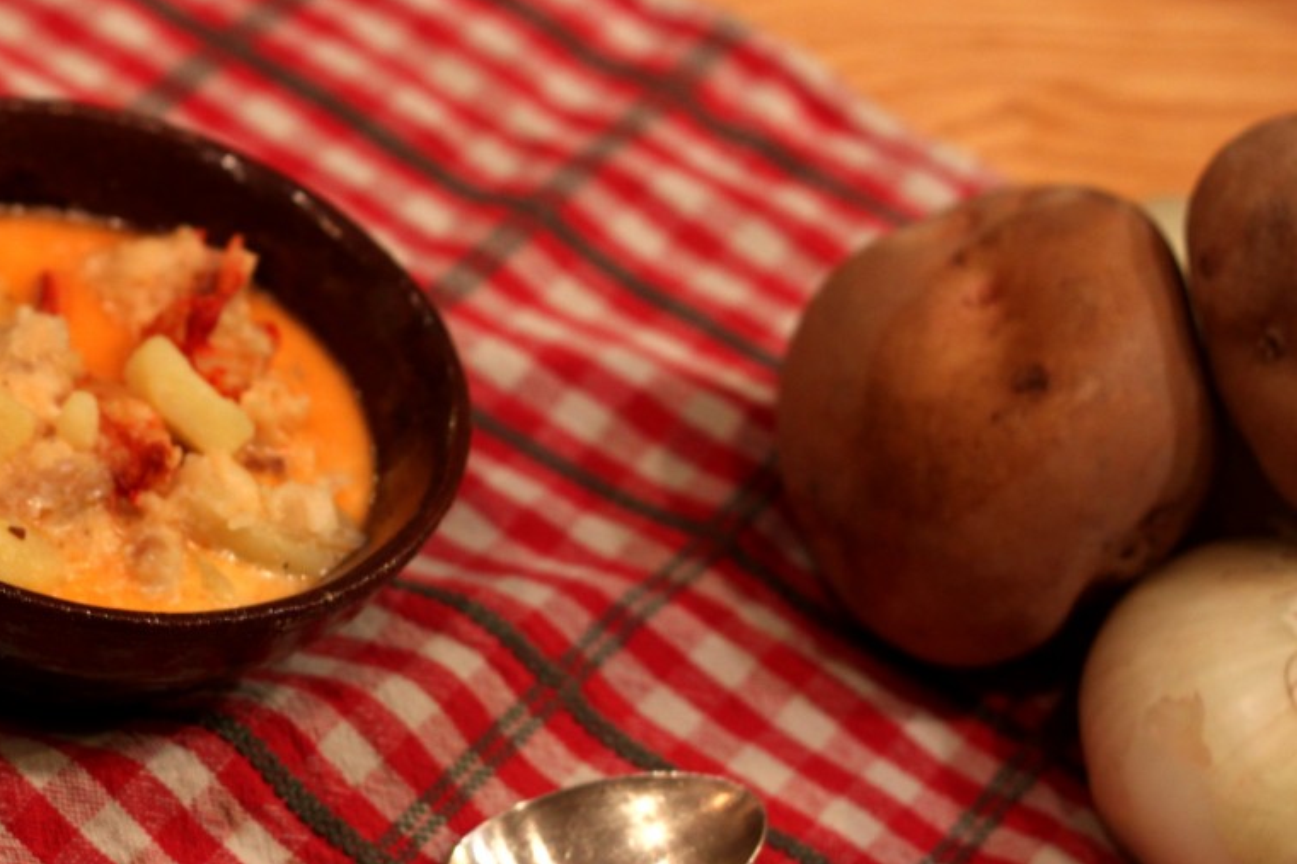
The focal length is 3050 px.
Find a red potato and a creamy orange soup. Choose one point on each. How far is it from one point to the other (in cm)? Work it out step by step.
Red potato: pixel (994, 421), depth ≈ 57.0 cm
Creamy orange soup: pixel (75, 406), depth ≈ 53.4 cm
Gap across the image ≈ 16.7 cm
Depth gap = 57.0 - 53.4 = 3.6 cm
Distance = √(gap across the image² + depth gap²) = √(16.7² + 3.6²) = 17.1 cm
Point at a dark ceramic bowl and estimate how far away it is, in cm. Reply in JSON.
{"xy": [144, 198], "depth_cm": 59.4}
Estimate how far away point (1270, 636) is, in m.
0.552
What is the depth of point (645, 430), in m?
0.649
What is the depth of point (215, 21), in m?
0.724
